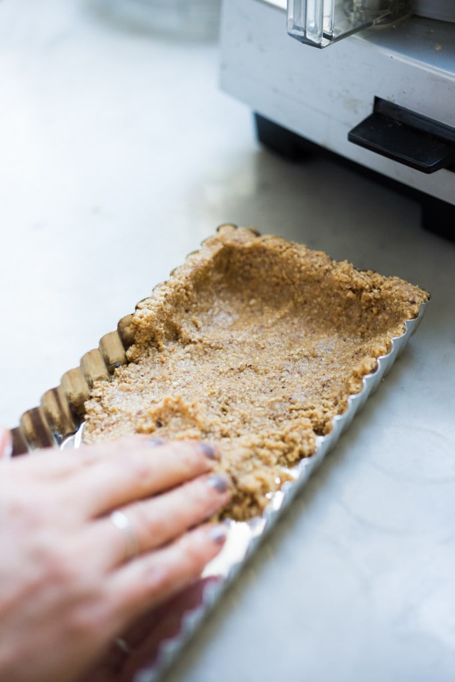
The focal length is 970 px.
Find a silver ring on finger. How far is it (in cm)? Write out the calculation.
Pixel: (126, 533)
Edges: (115, 509), (136, 556)
Apparent size = sqrt((136 - 115)^2 + (556 - 509)^2) = 51 px
True size: about 1.8 cm
Distance = focal length * true size / apparent size = 970 * 1.8 / 51 = 34.2 cm
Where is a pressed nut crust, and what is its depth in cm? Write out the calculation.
Pixel: (250, 357)
Edges: (86, 441), (403, 280)
Apparent size = sqrt((403 - 86)^2 + (441 - 280)^2) = 356 px
True size: about 15.8 cm
Distance = focal length * true size / apparent size = 970 * 15.8 / 356 = 43.1 cm
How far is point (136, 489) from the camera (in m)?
0.35
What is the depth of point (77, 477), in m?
0.34
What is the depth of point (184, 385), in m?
0.42
